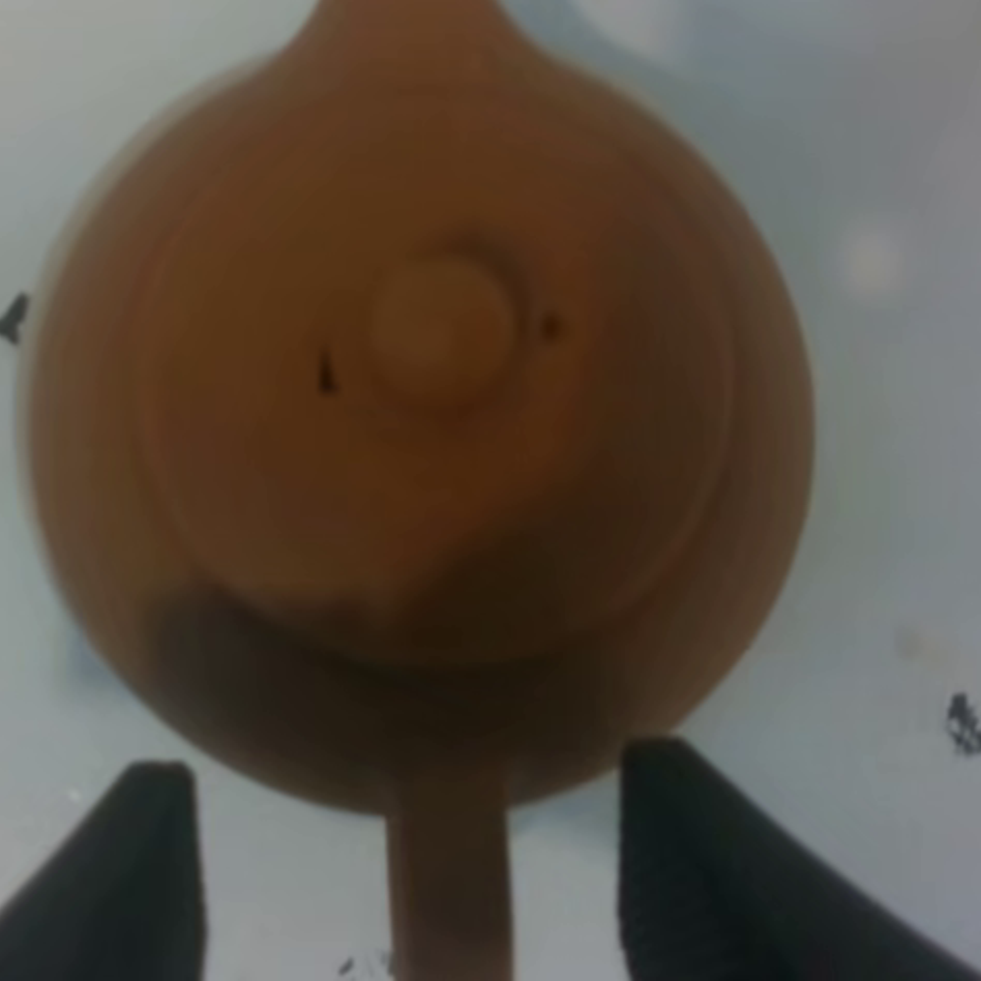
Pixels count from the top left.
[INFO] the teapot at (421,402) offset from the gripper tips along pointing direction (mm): 61
